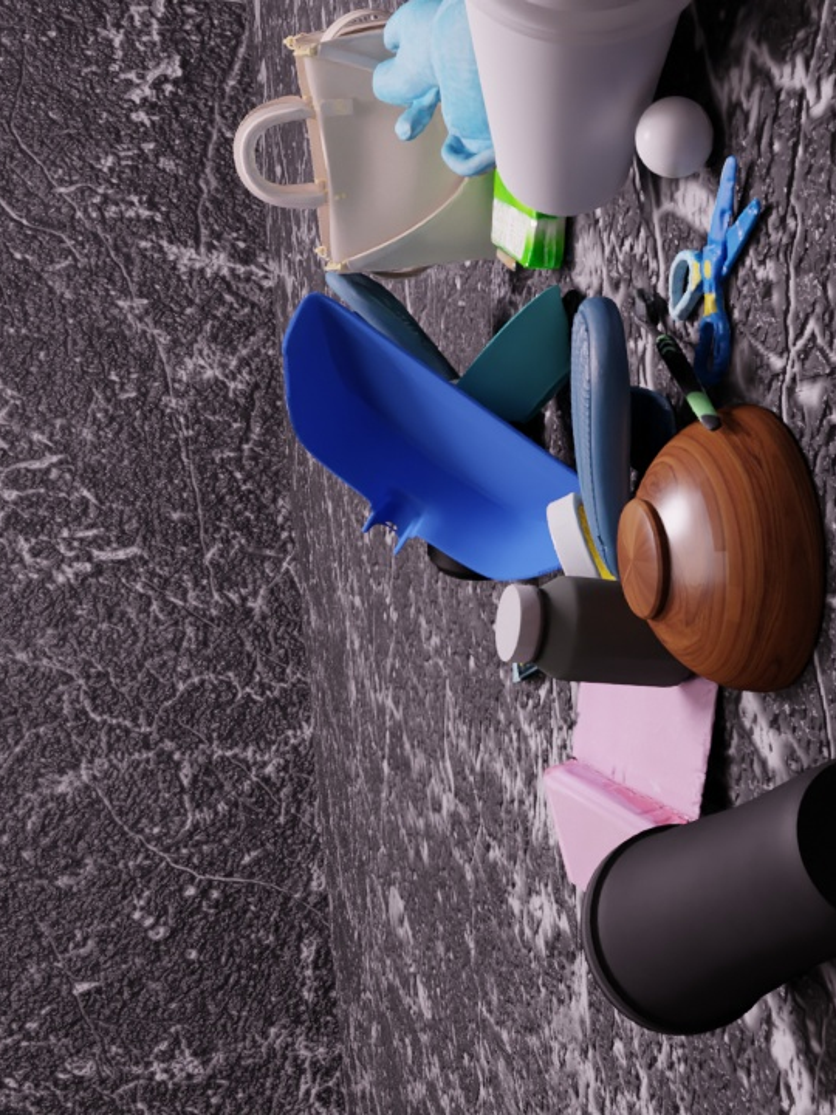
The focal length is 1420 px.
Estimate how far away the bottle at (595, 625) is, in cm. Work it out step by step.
Edges: (497, 653), (683, 664)
True size across the line of sight ≈ 10.5 cm
Size in the image = √((683 - 497)² + (664 - 653)²) = 186 px
Distance from the camera = focal length · true size / size in the image = 1420 · 10.5 / 186 = 80.2 cm
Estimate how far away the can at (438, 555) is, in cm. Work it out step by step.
Edges: (512, 423), (457, 580)
True size across the line of sight ≈ 13.1 cm
Size in the image = √((512 - 457)² + (580 - 423)²) = 166 px
Distance from the camera = focal length · true size / size in the image = 1420 · 13.1 / 166 = 112.1 cm
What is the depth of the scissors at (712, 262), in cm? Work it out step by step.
Edges: (737, 158), (693, 367)
True size across the line of sight ≈ 11.1 cm
Size in the image = √((737 - 693)² + (367 - 158)²) = 214 px
Distance from the camera = focal length · true size / size in the image = 1420 · 11.1 / 214 = 73.7 cm
